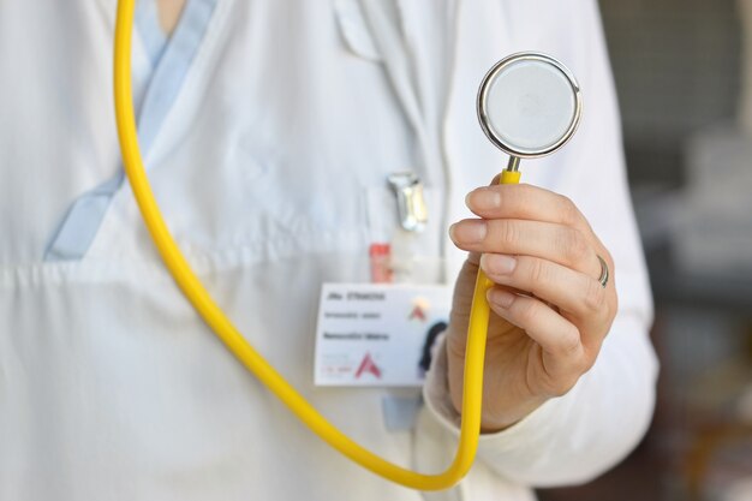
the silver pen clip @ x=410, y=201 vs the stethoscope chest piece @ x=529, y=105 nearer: the stethoscope chest piece
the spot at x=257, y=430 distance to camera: 98.1 cm
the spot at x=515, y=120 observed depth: 80.3 cm
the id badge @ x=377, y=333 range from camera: 99.5 cm
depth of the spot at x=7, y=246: 98.7 cm
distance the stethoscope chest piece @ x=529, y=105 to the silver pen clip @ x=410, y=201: 19.2 cm
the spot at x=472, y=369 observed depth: 81.8 cm
